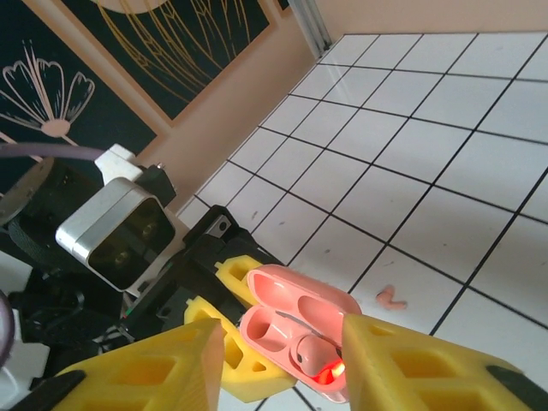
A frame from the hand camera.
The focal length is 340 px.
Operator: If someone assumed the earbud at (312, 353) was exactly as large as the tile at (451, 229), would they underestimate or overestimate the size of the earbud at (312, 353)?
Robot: overestimate
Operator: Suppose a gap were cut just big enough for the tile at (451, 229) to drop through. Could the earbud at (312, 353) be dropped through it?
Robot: yes
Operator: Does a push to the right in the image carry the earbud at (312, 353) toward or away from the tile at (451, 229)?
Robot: toward
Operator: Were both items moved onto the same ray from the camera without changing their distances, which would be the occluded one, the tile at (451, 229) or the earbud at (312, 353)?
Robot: the tile
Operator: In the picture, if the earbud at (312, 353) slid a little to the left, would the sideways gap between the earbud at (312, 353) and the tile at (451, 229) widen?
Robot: yes
